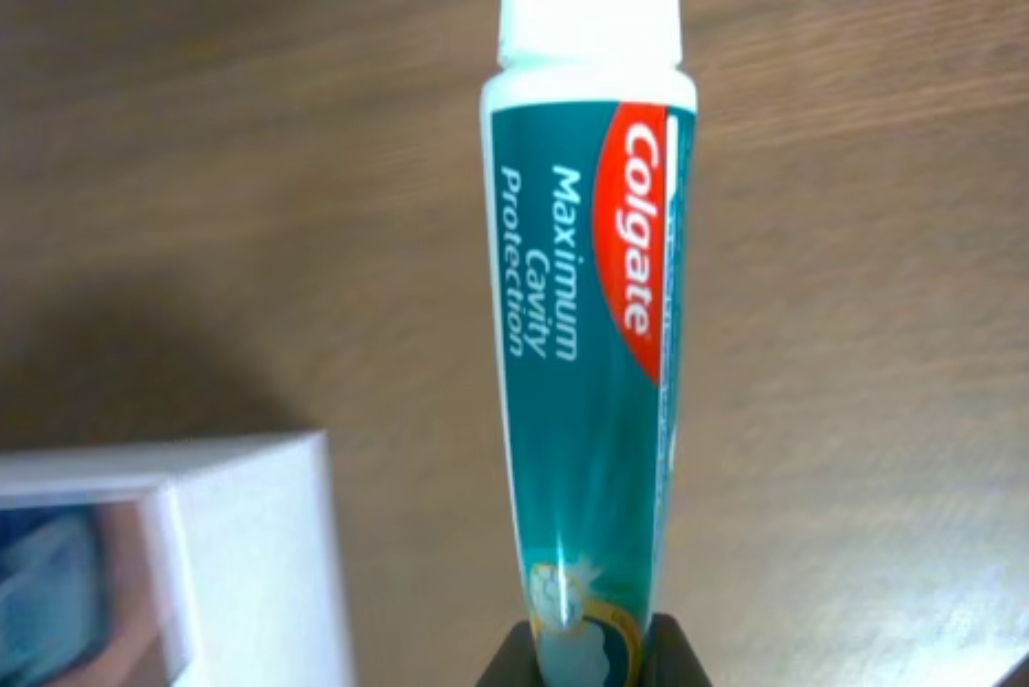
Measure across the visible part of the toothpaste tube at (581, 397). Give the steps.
True size ≈ 1.9 cm
Edges: (502, 397), (676, 397)
Size in the image = 676 - 502 = 174 px
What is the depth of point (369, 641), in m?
0.289
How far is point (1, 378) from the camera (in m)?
0.297
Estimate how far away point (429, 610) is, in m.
0.285
